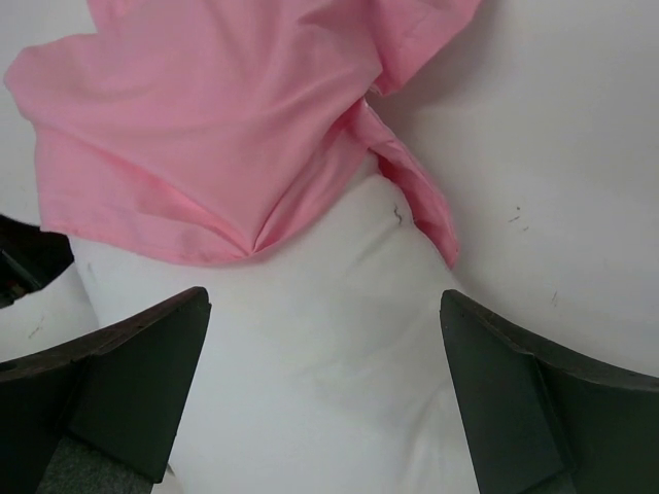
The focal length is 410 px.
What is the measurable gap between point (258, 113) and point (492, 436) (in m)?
0.231

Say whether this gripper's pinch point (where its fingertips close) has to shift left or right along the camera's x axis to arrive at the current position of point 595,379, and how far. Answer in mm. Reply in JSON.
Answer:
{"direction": "right", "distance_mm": 49}

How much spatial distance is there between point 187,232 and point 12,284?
0.778ft

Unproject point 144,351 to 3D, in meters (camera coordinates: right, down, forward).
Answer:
(-0.049, 0.027, 0.101)

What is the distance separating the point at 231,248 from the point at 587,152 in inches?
13.46

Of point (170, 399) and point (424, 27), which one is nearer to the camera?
point (170, 399)

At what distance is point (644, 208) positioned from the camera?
370mm

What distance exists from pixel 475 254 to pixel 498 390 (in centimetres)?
32.9

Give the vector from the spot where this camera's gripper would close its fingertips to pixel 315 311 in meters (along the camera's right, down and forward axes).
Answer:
(-0.009, 0.025, 0.115)

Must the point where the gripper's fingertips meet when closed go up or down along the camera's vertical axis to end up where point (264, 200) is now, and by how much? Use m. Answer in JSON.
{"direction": "up", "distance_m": 0.047}

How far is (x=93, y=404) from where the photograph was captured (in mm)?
80

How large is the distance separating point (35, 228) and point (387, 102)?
14.78 inches

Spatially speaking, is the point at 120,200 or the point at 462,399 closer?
the point at 462,399

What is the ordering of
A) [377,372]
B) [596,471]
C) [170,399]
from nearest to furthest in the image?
1. [596,471]
2. [170,399]
3. [377,372]

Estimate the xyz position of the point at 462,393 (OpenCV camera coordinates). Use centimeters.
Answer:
(3.7, 4.5, 12.1)

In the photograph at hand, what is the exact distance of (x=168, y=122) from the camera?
0.922 feet

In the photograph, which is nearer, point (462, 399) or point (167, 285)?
point (462, 399)

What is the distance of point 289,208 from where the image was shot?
0.261m

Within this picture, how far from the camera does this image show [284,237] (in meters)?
0.258

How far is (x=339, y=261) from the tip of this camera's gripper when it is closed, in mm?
119

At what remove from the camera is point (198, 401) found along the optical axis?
282mm

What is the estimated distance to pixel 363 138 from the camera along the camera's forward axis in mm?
287

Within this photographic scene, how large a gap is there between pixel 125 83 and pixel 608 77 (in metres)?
0.423

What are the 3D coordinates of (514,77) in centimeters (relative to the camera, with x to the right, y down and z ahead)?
(17.5, -16.6, 39.9)

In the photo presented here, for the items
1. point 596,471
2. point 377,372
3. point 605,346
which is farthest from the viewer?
point 605,346

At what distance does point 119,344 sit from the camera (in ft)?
0.295

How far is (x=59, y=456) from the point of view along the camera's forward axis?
0.071 metres
